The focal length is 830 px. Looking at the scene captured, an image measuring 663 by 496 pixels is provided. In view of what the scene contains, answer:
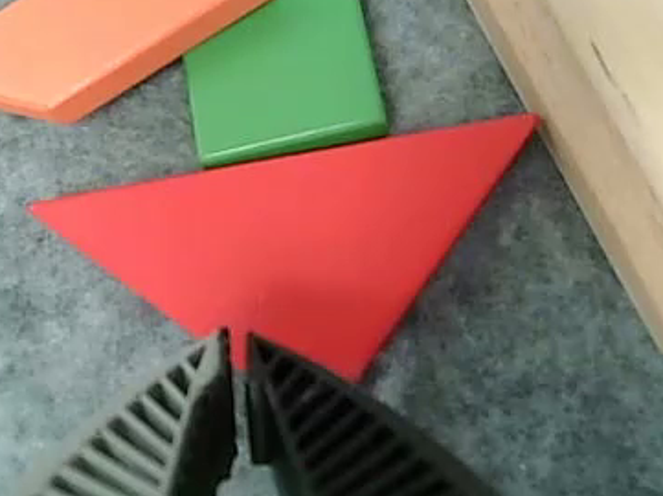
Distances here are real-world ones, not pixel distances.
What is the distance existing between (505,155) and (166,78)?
0.07 metres

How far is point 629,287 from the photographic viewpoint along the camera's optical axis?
15.0 centimetres

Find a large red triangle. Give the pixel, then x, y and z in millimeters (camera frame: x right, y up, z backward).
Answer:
(291,237), at (-7, 2, -148)

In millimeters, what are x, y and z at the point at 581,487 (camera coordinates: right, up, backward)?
(43, -42, -145)

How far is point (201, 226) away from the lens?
150 mm

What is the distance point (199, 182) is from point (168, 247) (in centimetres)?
1.3

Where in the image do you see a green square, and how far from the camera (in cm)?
(287, 63), 16.1 cm

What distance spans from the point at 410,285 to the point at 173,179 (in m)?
0.05

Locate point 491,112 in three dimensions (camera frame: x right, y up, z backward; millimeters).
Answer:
(31, 27, -163)

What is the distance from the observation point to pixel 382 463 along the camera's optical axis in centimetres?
9.8

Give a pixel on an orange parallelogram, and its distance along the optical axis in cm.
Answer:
(90, 32), 16.2 cm

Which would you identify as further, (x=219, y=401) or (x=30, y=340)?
(x=30, y=340)

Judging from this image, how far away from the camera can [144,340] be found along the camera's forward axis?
15.9 cm

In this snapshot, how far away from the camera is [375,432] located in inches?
4.03

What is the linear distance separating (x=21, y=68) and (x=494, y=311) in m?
0.10

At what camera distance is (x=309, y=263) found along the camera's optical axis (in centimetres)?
14.7

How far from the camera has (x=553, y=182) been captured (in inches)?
6.23

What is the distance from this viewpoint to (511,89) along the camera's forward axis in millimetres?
164

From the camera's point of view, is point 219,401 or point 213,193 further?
point 213,193

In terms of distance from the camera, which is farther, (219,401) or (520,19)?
(520,19)
